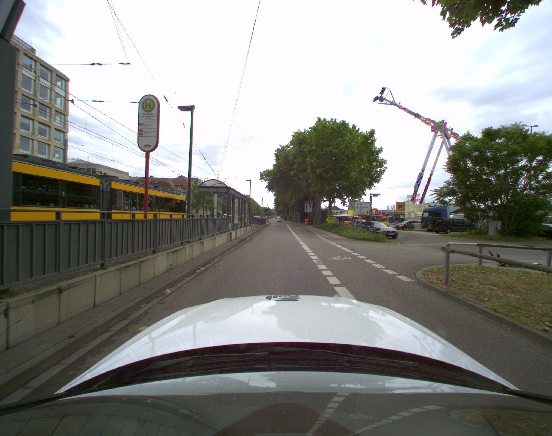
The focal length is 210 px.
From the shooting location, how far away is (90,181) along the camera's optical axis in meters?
11.7

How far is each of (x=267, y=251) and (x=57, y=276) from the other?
21.5 feet

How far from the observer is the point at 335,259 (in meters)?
7.32

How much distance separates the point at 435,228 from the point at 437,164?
61.4 metres

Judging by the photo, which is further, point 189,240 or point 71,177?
point 71,177

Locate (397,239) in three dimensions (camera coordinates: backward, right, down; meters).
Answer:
(-17.03, 9.74, 1.84)

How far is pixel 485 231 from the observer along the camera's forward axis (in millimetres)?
18737

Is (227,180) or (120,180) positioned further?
(227,180)

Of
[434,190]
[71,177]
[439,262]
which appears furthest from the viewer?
[434,190]

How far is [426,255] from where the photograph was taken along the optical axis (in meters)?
8.86

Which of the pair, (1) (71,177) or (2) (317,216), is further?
(2) (317,216)

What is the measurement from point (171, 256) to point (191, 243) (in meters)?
1.34

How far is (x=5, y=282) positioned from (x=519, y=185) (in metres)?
26.7

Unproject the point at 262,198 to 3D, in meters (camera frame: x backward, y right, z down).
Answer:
(-35.72, -2.94, -3.06)

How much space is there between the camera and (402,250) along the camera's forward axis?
1021cm

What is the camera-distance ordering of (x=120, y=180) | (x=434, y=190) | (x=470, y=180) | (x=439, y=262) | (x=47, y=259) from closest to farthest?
(x=47, y=259) < (x=439, y=262) < (x=120, y=180) < (x=470, y=180) < (x=434, y=190)

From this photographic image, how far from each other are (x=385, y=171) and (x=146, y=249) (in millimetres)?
25837

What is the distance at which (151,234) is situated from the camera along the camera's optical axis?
475 cm

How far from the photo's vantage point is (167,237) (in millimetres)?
5422

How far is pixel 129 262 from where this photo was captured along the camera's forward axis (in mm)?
3983

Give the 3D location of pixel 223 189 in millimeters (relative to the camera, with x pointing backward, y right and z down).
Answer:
(-12015, -3269, -1559)

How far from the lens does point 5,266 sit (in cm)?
225

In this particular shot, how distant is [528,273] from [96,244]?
1036cm
